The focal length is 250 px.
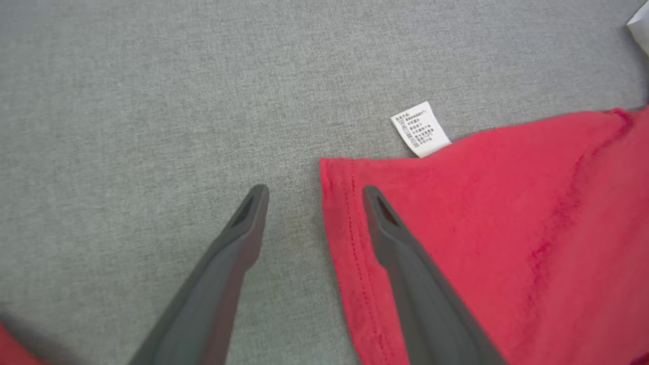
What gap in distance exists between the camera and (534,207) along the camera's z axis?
0.143 metres

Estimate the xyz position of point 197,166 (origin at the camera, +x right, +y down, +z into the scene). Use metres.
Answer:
(-0.065, -0.005, 0.127)

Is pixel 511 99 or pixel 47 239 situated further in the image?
pixel 511 99

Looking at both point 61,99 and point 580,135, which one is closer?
point 61,99

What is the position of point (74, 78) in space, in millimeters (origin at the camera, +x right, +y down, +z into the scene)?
(-140, -54, 132)

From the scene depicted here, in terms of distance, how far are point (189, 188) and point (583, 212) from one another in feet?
0.738

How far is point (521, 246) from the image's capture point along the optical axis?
13.8 cm

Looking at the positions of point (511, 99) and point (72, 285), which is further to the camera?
point (511, 99)

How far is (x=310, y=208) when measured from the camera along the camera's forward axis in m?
0.128

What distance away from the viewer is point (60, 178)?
12.2 cm

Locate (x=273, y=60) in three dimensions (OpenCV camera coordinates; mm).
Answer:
(-29, -66, 142)

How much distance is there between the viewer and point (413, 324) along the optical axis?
6.2 cm

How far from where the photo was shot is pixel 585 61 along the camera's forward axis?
0.530 feet

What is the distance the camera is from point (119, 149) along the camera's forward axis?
0.414ft

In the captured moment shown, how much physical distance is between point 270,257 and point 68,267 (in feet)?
0.324

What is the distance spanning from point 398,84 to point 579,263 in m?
0.148

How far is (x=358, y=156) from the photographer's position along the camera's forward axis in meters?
0.135

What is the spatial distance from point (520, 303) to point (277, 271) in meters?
0.134

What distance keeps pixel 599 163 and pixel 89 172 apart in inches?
11.69

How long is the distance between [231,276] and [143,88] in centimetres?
12.4

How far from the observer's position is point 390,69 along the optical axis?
146 mm
